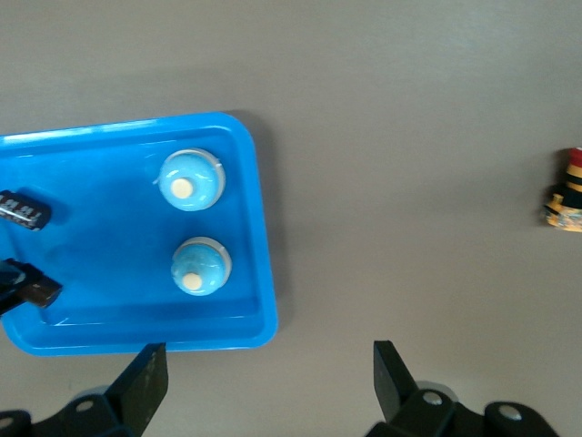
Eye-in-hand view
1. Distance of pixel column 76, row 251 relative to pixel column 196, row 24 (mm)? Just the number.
288
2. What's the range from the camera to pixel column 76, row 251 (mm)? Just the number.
411
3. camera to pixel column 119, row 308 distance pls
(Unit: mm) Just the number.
435
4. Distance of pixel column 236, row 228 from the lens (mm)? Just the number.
387
